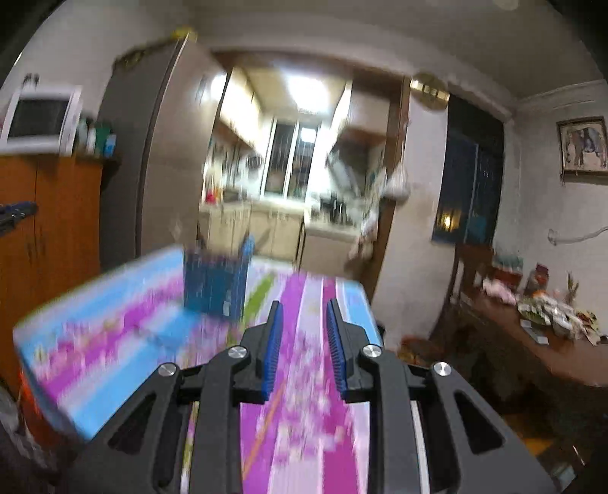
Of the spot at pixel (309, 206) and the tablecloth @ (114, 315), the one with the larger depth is the spot at pixel (309, 206).
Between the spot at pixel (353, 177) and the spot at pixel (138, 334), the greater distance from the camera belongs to the spot at pixel (353, 177).
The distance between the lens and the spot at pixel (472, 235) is 1.71 m.
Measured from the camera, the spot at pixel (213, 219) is 1.93 m away.
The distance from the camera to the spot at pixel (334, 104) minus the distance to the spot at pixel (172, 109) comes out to 1.80 m.
